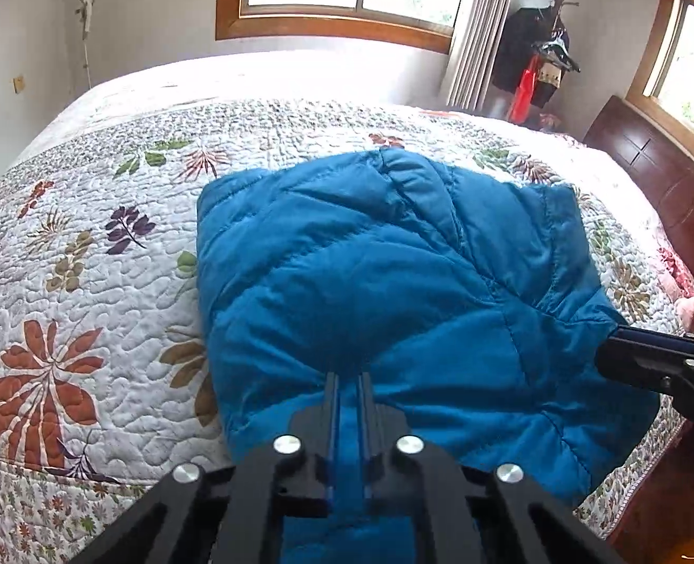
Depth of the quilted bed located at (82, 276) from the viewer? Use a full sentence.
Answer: Relative to the camera, the quilted bed located at (82, 276) sits at a depth of 0.25 metres.
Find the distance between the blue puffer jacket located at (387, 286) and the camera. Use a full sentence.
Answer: Seen from the camera, the blue puffer jacket located at (387, 286) lies at a depth of 0.16 metres.
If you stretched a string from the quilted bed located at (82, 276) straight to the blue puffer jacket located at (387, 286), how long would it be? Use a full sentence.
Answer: The Euclidean distance from the quilted bed located at (82, 276) to the blue puffer jacket located at (387, 286) measures 0.31 metres.
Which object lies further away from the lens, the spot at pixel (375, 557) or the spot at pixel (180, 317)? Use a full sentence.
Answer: Seen from the camera, of the spot at pixel (375, 557) and the spot at pixel (180, 317) the further one is the spot at pixel (180, 317).
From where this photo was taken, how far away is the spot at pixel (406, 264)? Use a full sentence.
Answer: Along the camera's viewing axis, the spot at pixel (406, 264) is 0.16 metres out.
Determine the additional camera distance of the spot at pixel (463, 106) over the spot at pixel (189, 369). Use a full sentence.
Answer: The spot at pixel (463, 106) is more remote from the camera than the spot at pixel (189, 369) by 1.68 metres.
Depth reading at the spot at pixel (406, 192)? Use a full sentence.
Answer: Measured from the camera, the spot at pixel (406, 192) is 0.19 metres away.
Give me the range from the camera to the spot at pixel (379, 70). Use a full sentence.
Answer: The estimated depth of the spot at pixel (379, 70) from the camera is 1.73 metres.
